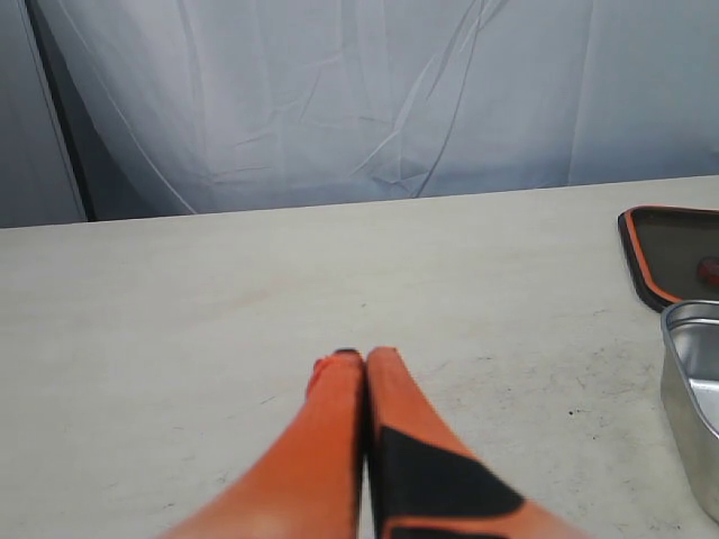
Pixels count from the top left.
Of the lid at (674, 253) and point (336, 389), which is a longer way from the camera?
the lid at (674, 253)
